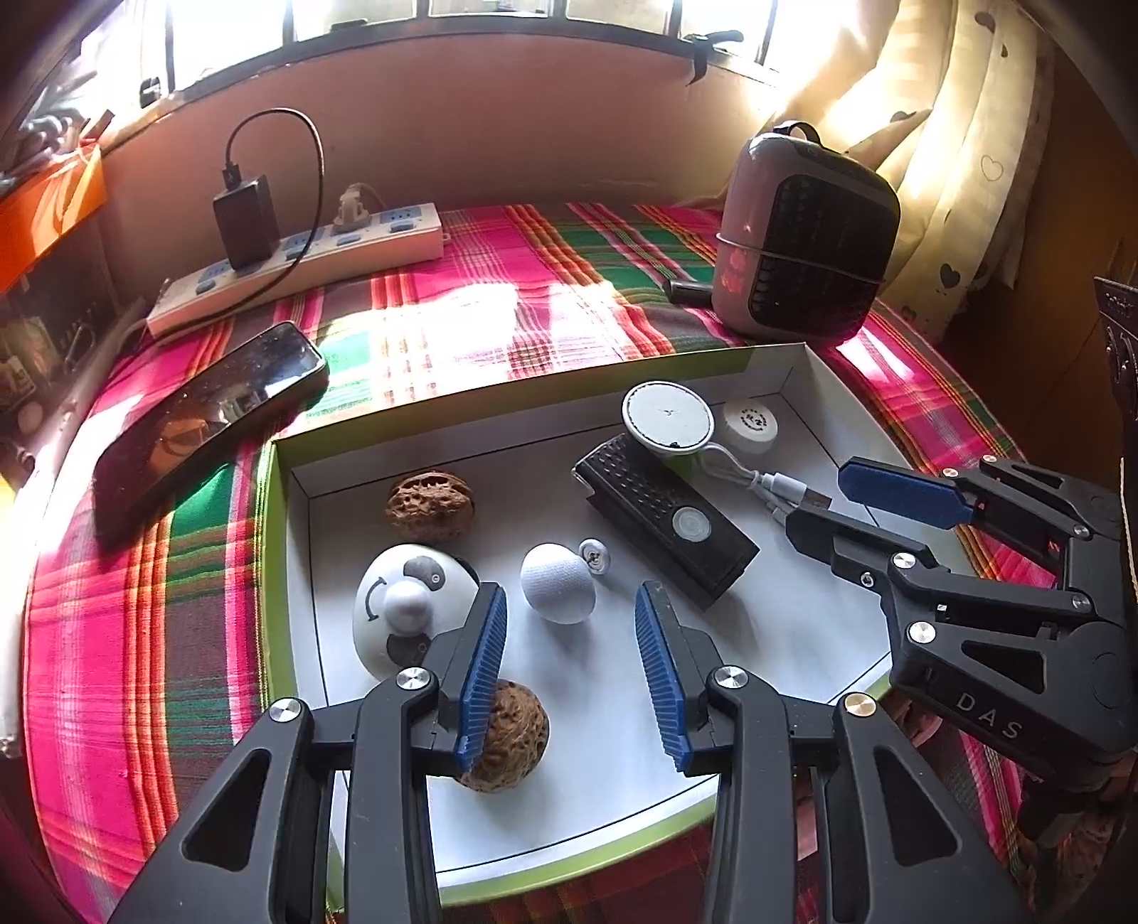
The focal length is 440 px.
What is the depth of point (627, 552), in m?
0.153
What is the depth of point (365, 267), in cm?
26.3
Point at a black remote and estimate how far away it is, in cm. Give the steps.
Pixel: (661, 514)
Opposite edges: (592, 451), (733, 582)
Size in pixels = sqrt((733 - 592)**2 + (582 - 451)**2) = 192 px
True size ~ 6.4 cm
Depth = focal length * true size / size in pixels = 440 * 6.4 / 192 = 14.7 cm
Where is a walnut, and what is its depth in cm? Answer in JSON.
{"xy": [519, 723], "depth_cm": 9.5}
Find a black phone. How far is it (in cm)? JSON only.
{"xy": [274, 373], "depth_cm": 18.3}
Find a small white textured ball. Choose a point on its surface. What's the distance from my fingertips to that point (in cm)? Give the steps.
Where the fingertips would meet: at (568, 597), depth ~ 13.1 cm
Small white textured ball: at (559, 588), depth ~ 12.2 cm
Ahead = object depth - fingertip depth = 12.2 - 13.1 = -0.9 cm
Right of the fingertips ~ -0.3 cm
Down from the fingertips ~ -0.5 cm
Straight-line distance = sqrt(ahead**2 + right**2 + down**2) = sqrt((-0.9)**2 + (-0.3)**2 + (-0.5)**2) = 1.1 cm
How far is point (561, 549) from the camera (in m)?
0.126
